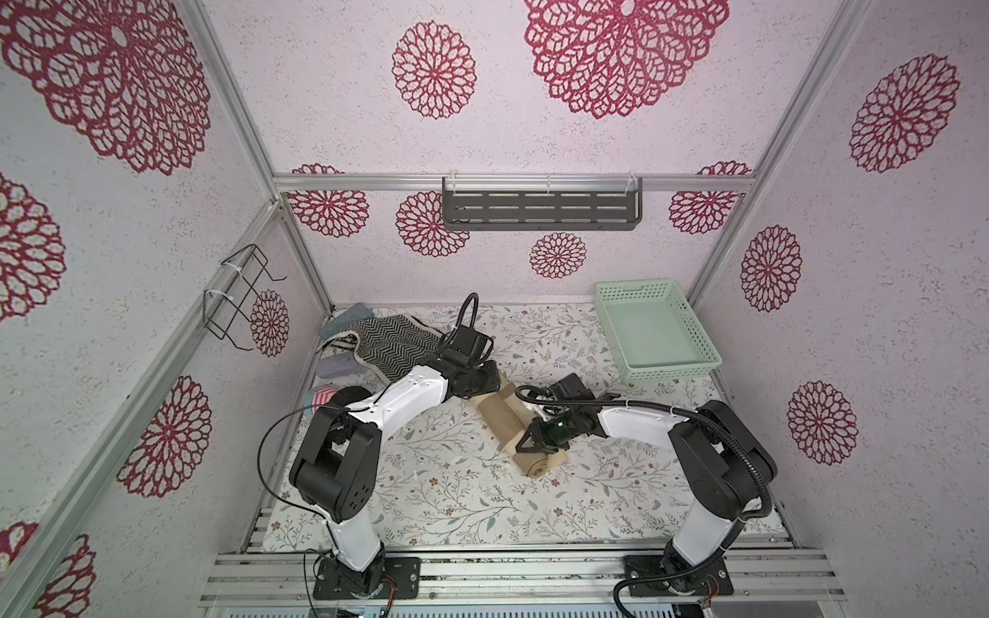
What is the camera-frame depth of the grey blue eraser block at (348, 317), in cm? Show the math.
Physical size ≈ 14.6 cm
Edge pixels: (325, 327), (370, 307)
Apparent size = √((370 − 325)² + (327 − 307)²) = 49 px
Focal length ≈ 380 px
Depth = focal length × physical size / apparent size = 380 × 14.6 / 49 = 113.2 cm
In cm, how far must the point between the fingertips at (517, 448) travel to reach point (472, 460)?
11.5
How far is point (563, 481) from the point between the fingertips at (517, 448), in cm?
13.1
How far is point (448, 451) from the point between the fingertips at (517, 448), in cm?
17.2
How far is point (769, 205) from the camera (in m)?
0.950
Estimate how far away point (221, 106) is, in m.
0.792
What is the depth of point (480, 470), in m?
0.900
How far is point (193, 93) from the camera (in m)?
0.720
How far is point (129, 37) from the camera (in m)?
0.590
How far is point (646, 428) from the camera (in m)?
0.593
